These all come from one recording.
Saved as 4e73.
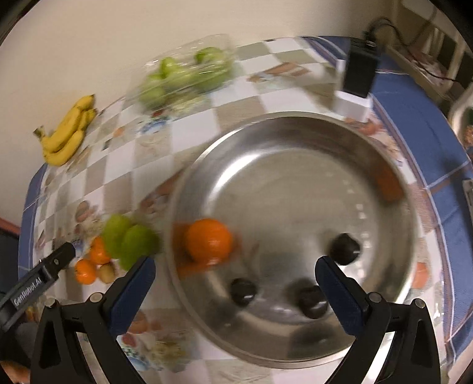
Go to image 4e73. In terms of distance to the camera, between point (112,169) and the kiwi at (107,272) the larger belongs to point (112,169).
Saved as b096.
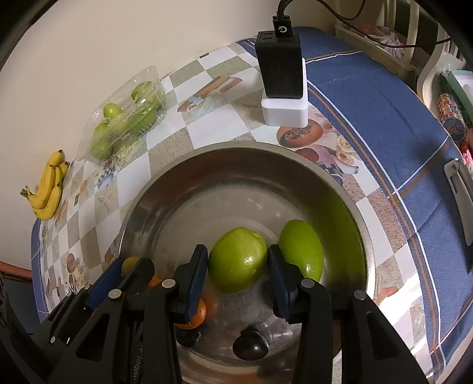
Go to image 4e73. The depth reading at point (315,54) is 269 mm.
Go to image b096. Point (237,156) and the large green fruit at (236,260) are 92 mm apart.
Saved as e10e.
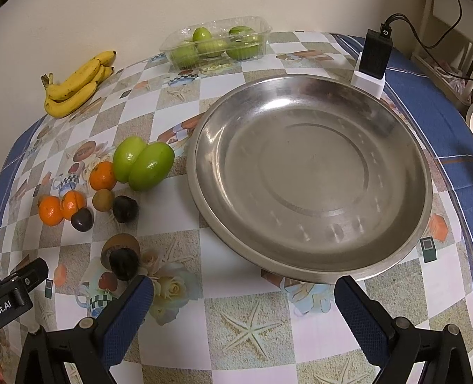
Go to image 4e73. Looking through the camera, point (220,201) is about 193 mm away.
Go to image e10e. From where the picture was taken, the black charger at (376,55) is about 198 mm away.
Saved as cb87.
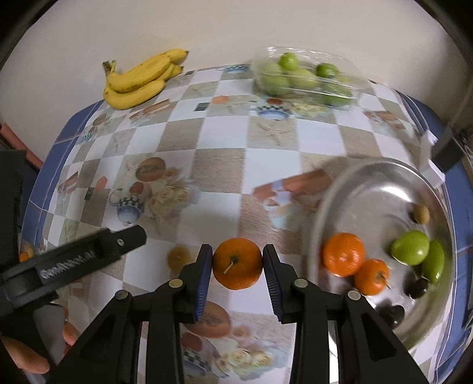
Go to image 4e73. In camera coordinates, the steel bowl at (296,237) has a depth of 166 mm.
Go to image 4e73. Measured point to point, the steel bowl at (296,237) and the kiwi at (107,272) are 221 mm apart.
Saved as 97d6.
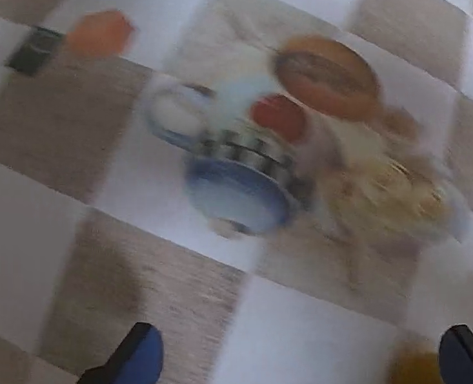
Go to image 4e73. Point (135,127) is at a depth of 284 mm.
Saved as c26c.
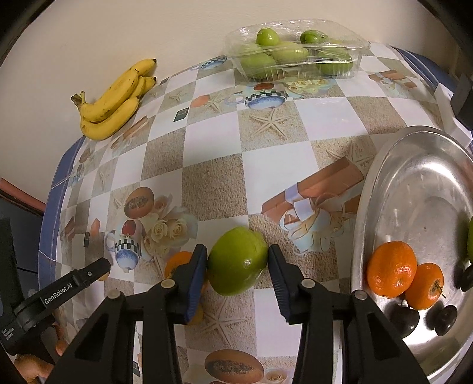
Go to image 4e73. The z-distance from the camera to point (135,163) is 248 mm.
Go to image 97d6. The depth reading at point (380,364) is 142 mm.
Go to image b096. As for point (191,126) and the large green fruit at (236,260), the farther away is point (191,126).
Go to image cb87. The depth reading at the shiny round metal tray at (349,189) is 165 mm.
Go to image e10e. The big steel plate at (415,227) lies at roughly 127 mm from the camera.
